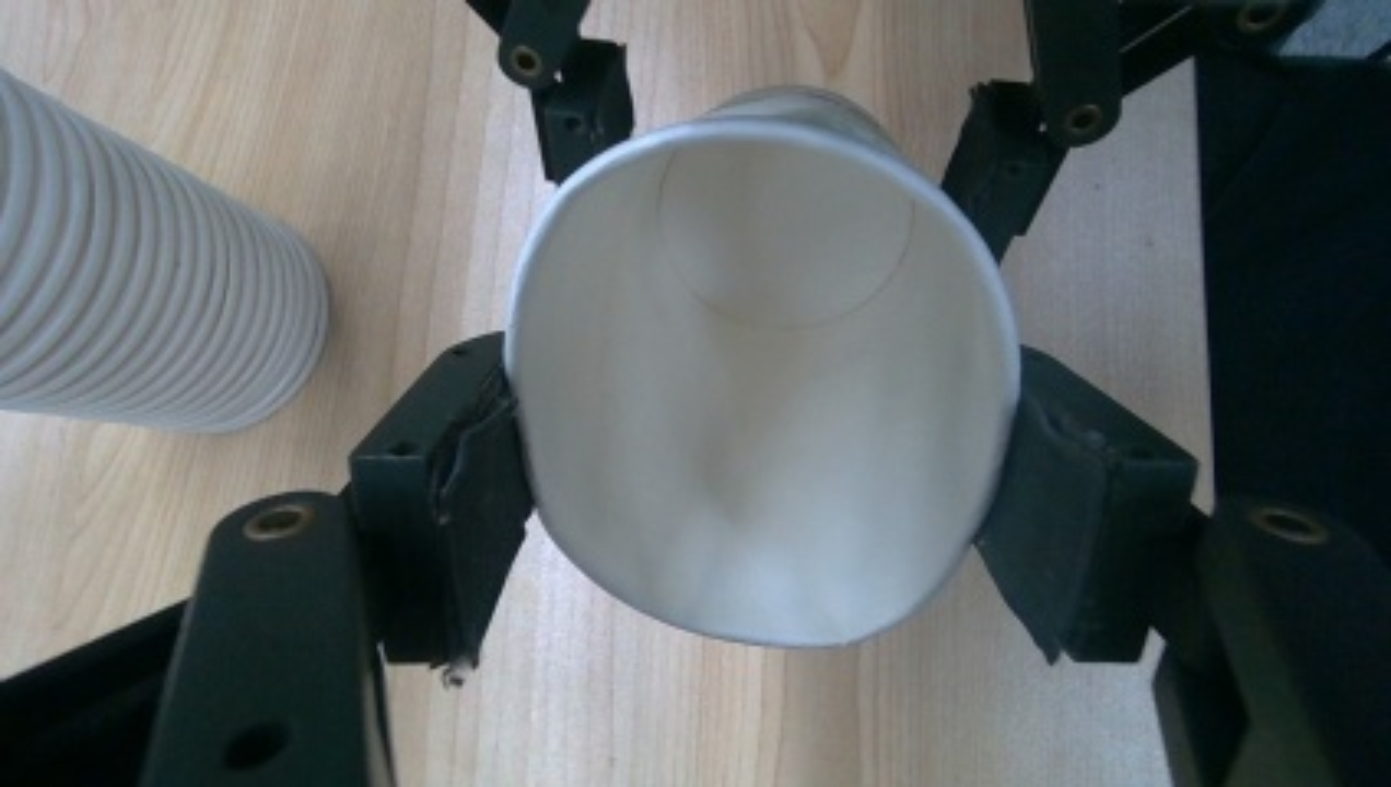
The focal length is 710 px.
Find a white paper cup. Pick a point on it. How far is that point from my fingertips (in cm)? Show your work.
Where the fingertips would meet: pixel (759, 406), depth ≈ 11.2 cm
White paper cup: pixel (766, 345), depth ≈ 14.2 cm
Forward = object depth - fingertip depth = 14.2 - 11.2 = 3.0 cm
Right of the fingertips ≈ 0.4 cm
Down from the fingertips ≈ -1.1 cm
Distance = sqrt(forward^2 + right^2 + down^2) = sqrt(3.0^2 + 0.4^2 + (-1.1)^2) = 3.2 cm
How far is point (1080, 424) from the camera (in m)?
0.077
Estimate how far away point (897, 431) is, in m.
0.107
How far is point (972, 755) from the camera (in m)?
0.181
